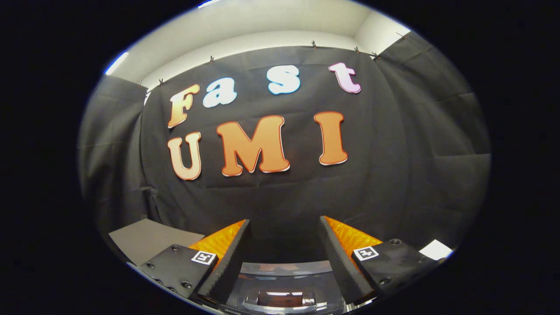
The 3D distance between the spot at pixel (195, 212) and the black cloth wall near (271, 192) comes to 0.564 m.
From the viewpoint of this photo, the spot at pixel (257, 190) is 0.718 m away.
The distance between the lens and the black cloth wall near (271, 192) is 0.718 m.
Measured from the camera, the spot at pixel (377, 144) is 0.704 m away.
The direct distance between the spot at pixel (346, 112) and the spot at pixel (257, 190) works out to 0.697 m.
